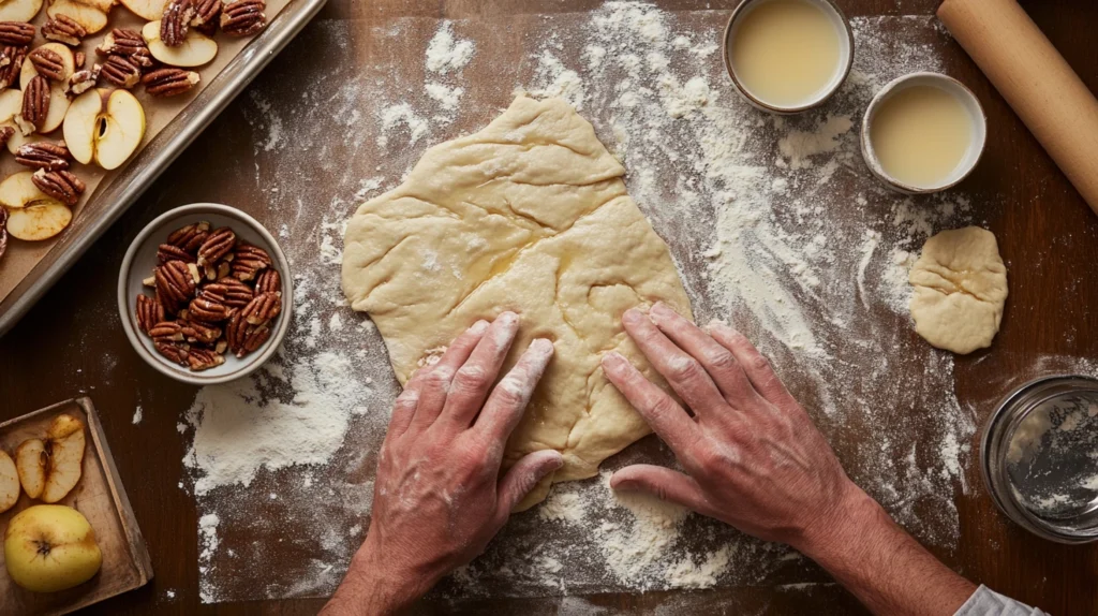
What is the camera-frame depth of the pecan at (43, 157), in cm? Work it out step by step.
Edge pixels: (14, 154), (72, 157)
Physical size across the view ≈ 4.1 cm
Apparent size = √((72 − 14)² + (157 − 154)²) = 58 px
Focal length ≈ 1110 px
Depth = focal length × physical size / apparent size = 1110 × 4.1 / 58 = 78.5 cm
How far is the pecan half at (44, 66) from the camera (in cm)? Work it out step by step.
Edge pixels: (31, 64), (64, 64)
Physical size across the view ≈ 2.4 cm
Apparent size = 64 − 31 = 33 px
Depth = focal length × physical size / apparent size = 1110 × 2.4 / 33 = 80.7 cm
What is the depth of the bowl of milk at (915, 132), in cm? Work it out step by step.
Edge pixels: (860, 134), (986, 134)
Physical size across the view ≈ 9.2 cm
Apparent size = 986 − 860 = 126 px
Depth = focal length × physical size / apparent size = 1110 × 9.2 / 126 = 81.0 cm
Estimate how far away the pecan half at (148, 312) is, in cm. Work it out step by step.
Edge pixels: (139, 293), (148, 336)
Physical size across the view ≈ 3.0 cm
Apparent size = √((148 − 139)² + (336 − 293)²) = 44 px
Depth = focal length × physical size / apparent size = 1110 × 3.0 / 44 = 75.7 cm
